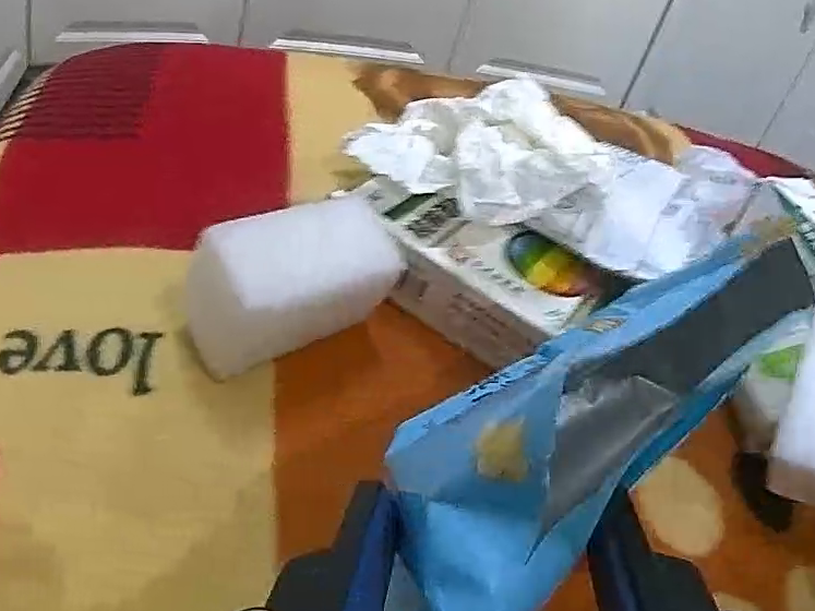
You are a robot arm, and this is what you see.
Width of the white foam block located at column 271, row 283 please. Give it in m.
0.039m
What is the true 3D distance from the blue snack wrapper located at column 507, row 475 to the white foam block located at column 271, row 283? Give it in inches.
4.1in
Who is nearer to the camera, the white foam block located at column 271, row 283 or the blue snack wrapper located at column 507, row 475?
the blue snack wrapper
